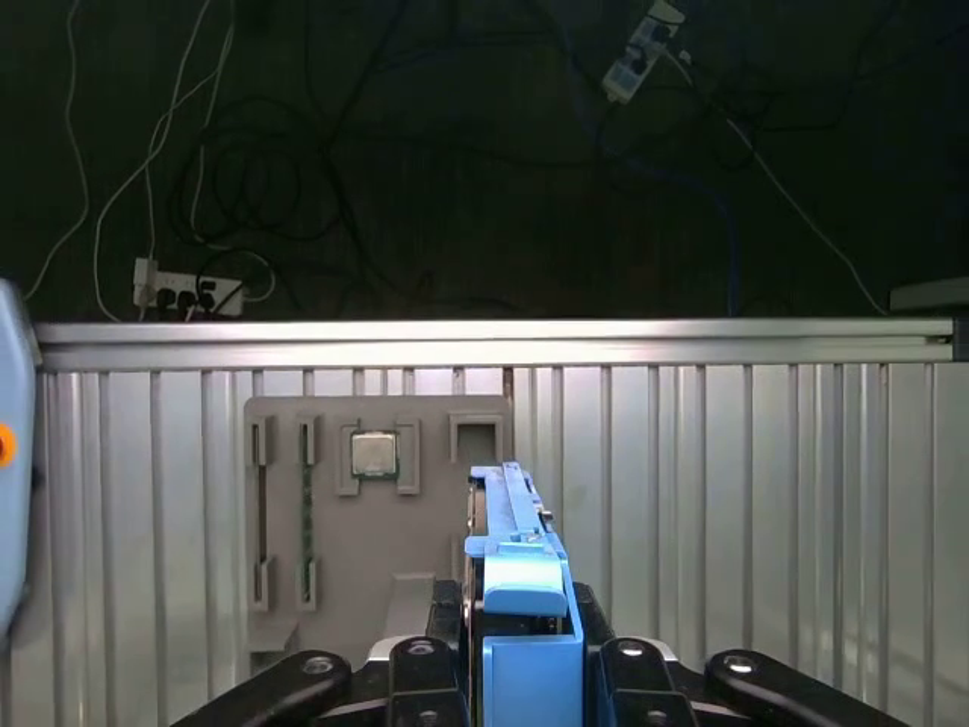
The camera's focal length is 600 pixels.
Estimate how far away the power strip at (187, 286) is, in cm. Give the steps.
Real span ~ 22.2 cm
Endpoints: (134, 281), (242, 293)
Apparent span = sqrt((242 - 134)**2 + (293 - 281)**2) = 109 px
Distance from the camera = focal length * real span / apparent span = 600 * 22.2 / 109 = 122.2 cm
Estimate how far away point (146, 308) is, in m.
1.26
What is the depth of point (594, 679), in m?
0.12
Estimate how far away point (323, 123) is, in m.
1.28
